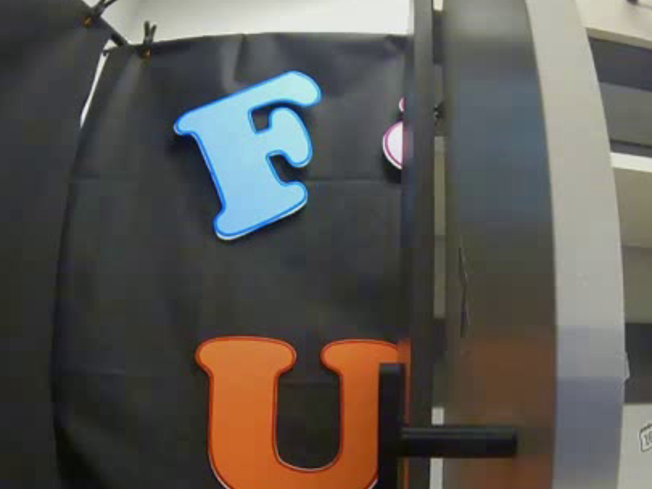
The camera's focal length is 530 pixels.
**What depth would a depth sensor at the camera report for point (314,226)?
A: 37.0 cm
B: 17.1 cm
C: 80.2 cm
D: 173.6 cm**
C: 80.2 cm

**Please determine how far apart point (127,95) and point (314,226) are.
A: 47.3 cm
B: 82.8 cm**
A: 47.3 cm

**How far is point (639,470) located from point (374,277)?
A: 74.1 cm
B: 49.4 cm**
B: 49.4 cm

